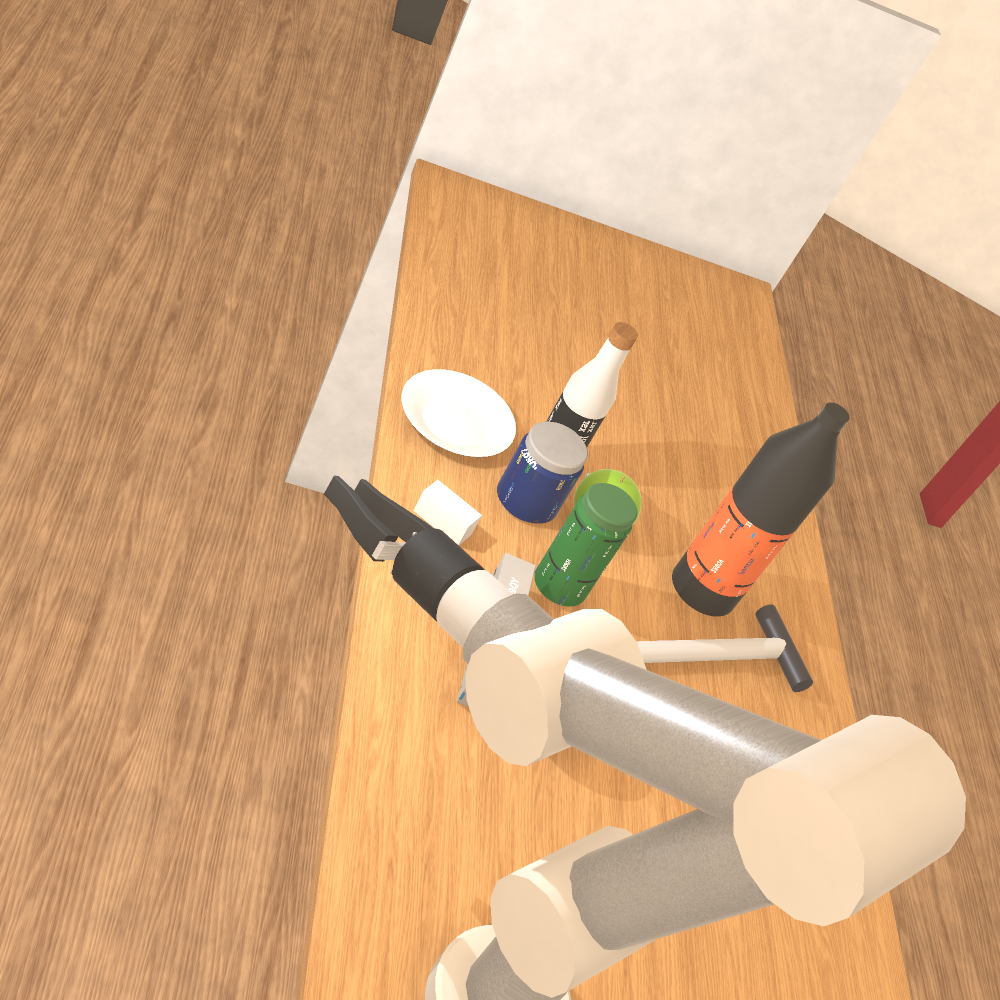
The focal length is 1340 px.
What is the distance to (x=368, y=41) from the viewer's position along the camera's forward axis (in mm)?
3877

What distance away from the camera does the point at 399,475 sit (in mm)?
1592

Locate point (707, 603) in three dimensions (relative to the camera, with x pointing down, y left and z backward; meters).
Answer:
(0.124, -0.249, -1.615)

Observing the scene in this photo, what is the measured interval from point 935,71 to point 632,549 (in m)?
2.786

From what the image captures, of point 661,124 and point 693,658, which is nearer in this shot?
point 693,658

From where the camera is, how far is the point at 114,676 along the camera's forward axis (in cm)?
215.8

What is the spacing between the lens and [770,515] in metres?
1.508

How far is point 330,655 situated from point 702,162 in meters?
1.036

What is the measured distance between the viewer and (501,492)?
161.5 cm

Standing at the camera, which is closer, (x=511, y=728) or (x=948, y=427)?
(x=511, y=728)

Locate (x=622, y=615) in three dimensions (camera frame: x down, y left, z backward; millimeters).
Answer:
(135, -144, -1574)

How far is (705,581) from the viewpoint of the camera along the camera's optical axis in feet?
5.241

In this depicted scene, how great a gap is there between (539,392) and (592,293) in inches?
11.03

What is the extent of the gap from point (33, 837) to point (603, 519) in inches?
40.59

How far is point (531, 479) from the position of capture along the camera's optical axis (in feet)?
5.149

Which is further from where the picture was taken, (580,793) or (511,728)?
(580,793)

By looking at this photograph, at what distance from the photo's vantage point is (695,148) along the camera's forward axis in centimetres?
205.8
